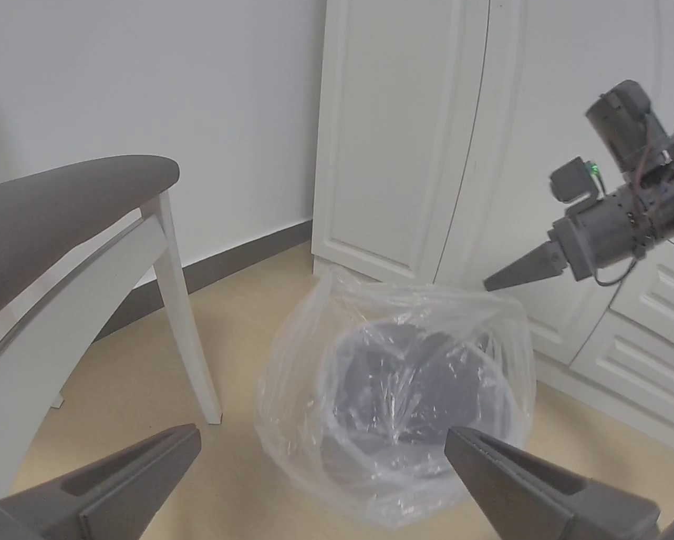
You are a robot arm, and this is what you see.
Which lies at the greater depth: the surface at column 467, row 101 or the surface at column 132, row 248?
The surface at column 467, row 101, I'd say.
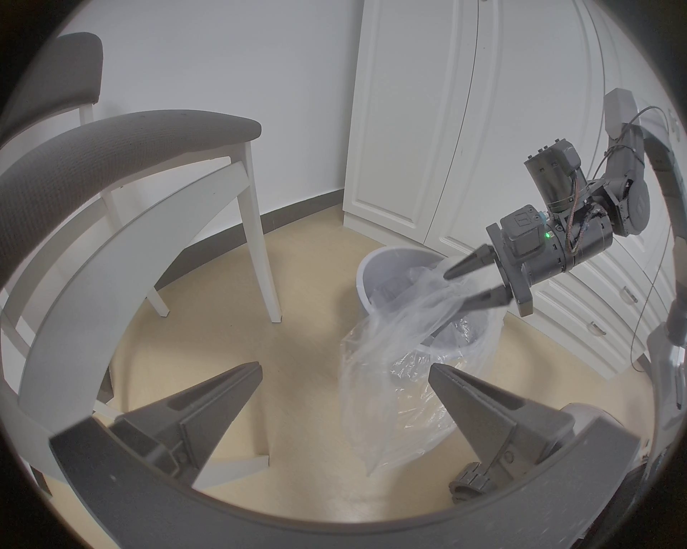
Which lies at the greater depth: the surface at column 396, row 264 or the surface at column 254, row 153?
The surface at column 254, row 153, I'd say.
